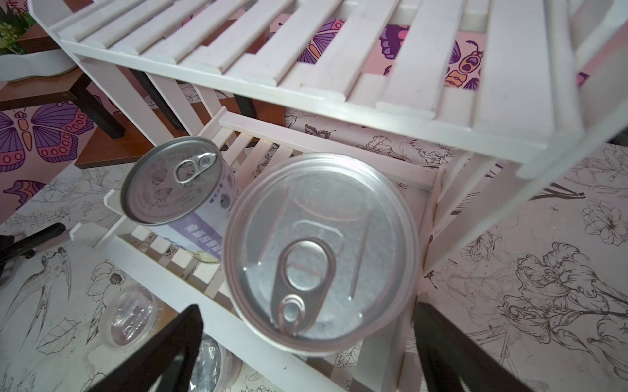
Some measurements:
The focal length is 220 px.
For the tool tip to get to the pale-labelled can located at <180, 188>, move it 9.4 cm to the left, 1.9 cm up and 8.0 cm forward.
